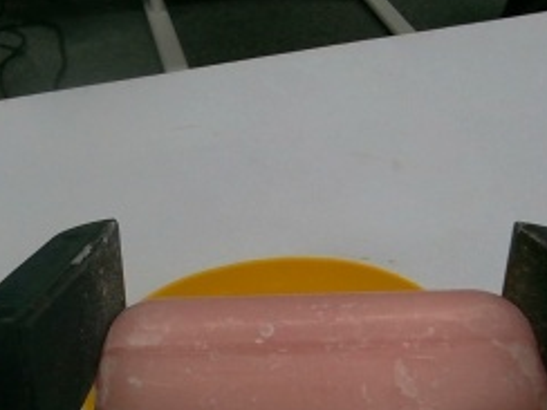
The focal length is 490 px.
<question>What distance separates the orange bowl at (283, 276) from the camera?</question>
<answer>182 mm</answer>
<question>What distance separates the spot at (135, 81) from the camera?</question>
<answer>328 mm</answer>
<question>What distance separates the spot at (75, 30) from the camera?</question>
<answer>1502 mm</answer>
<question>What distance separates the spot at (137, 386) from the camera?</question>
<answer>69 mm</answer>
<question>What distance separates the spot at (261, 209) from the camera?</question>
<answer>267 mm</answer>
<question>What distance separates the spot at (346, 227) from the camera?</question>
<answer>263 mm</answer>
